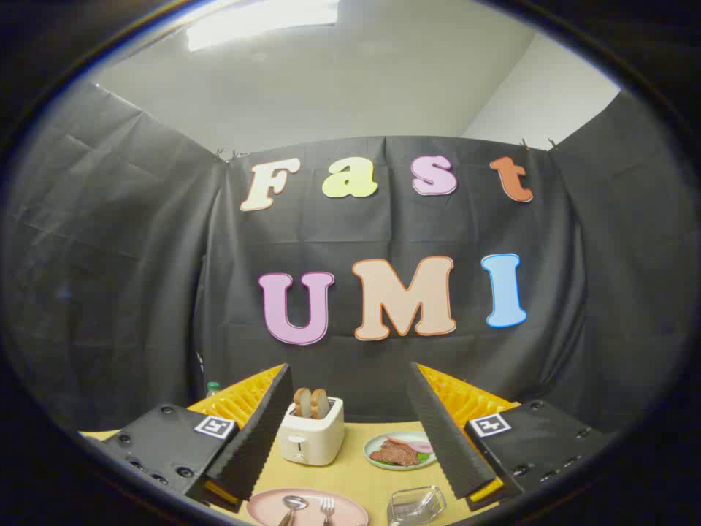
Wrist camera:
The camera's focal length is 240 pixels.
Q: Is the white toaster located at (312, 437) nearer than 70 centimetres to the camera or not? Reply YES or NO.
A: YES
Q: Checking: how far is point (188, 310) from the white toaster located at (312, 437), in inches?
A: It's about 30.5 inches.
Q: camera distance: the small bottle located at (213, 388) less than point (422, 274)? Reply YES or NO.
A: YES
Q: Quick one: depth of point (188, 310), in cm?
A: It's 81.3 centimetres away.
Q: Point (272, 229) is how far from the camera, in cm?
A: It's about 94.0 centimetres away.
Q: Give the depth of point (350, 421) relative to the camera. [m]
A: About 0.679 metres.
